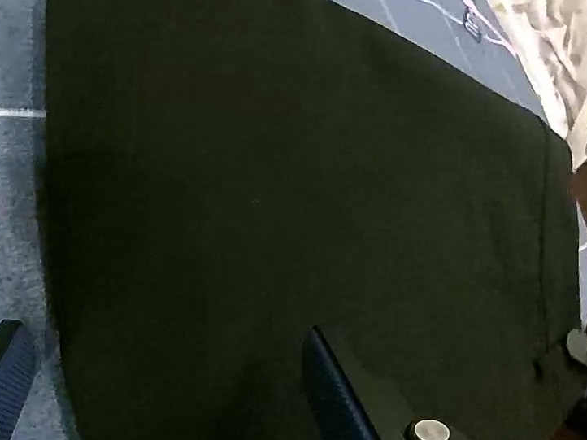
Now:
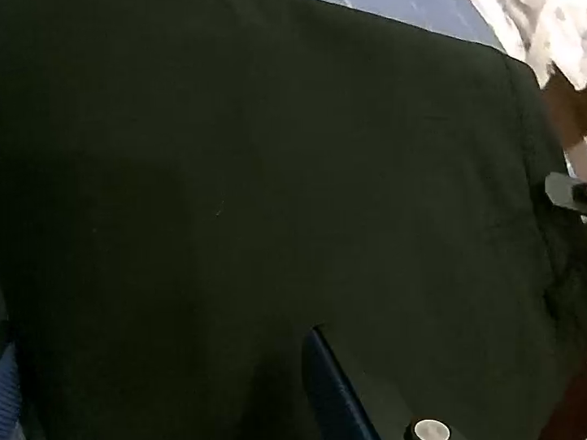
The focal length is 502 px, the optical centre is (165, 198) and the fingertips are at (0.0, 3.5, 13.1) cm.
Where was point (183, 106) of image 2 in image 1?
[248, 98]
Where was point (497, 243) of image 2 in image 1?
[500, 299]
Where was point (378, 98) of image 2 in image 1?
[420, 130]
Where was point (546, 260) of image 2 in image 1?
[541, 328]
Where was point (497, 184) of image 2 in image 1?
[511, 246]
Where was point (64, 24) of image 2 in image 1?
[154, 6]
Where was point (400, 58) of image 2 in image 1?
[445, 101]
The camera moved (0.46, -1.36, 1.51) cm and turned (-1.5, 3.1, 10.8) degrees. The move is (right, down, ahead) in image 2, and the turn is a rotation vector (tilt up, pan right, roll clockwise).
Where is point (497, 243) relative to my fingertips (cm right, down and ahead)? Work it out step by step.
Same point in image 1: (500, 299)
Lens distortion: too large to triangulate
Depth by eye ≈ 19.3 cm
Right of the camera ≈ 15.3 cm
Down from the camera ≈ 2.0 cm
From the fingertips = (right, down, depth) − fingertips = (15.3, 2.0, 19.3) − (0.0, 3.5, 13.1) = (15.3, -1.5, 6.2) cm
Between the fingers? no
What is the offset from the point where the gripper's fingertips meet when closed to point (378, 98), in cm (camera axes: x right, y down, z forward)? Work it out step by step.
Same point in image 1: (420, 130)
Lens distortion: too large to triangulate
Depth by eye ≈ 18.6 cm
Right of the camera ≈ 8.6 cm
Down from the camera ≈ -4.1 cm
From the fingertips = (right, down, depth) − fingertips = (8.6, -4.1, 18.6) − (0.0, 3.5, 13.1) = (8.6, -7.6, 5.5) cm
Between the fingers? no
